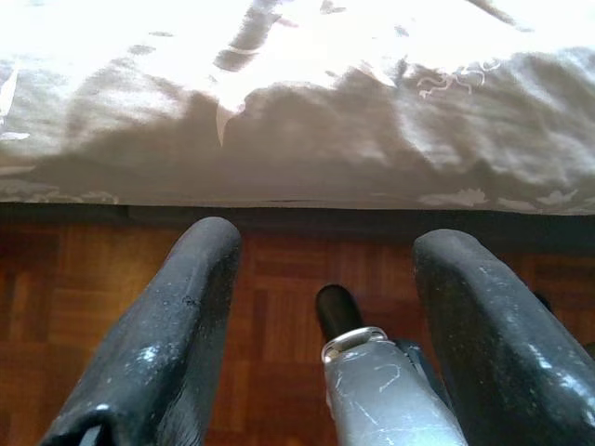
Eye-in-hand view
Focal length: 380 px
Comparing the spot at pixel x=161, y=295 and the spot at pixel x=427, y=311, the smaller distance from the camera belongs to the spot at pixel x=161, y=295.
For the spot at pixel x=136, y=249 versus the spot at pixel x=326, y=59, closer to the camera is the spot at pixel x=326, y=59.
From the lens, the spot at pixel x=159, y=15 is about 23.4 centimetres away.
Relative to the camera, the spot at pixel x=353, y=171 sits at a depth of 26.9 centimetres.
